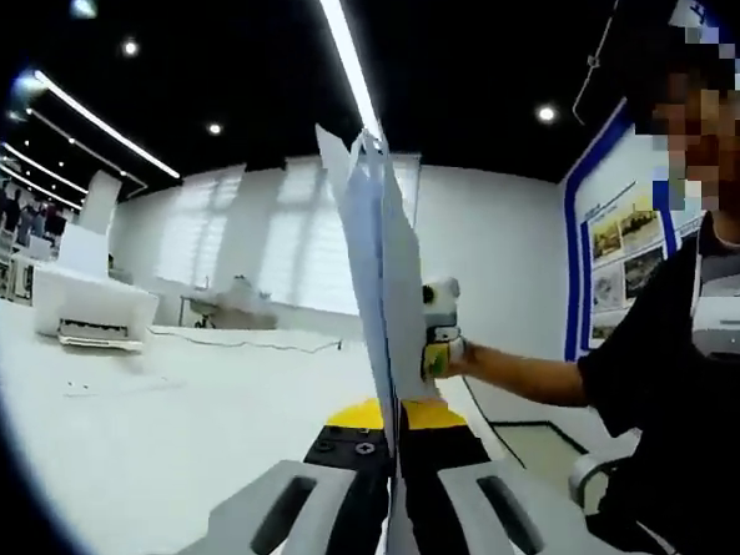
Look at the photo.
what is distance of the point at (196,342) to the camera 2.5 ft
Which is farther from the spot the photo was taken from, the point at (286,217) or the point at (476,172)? The point at (286,217)
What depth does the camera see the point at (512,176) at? 7.8 ft
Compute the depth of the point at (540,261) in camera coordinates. 7.0 ft
